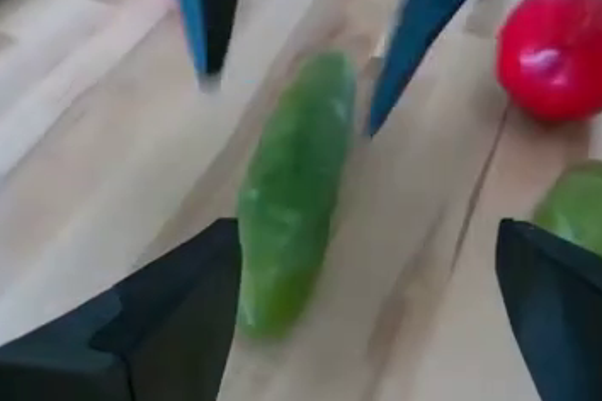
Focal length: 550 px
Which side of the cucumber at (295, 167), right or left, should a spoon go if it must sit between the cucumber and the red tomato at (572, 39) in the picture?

Right

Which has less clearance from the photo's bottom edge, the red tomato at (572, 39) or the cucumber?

The cucumber

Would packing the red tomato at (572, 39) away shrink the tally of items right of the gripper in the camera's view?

Yes

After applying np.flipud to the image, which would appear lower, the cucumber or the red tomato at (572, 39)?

The red tomato

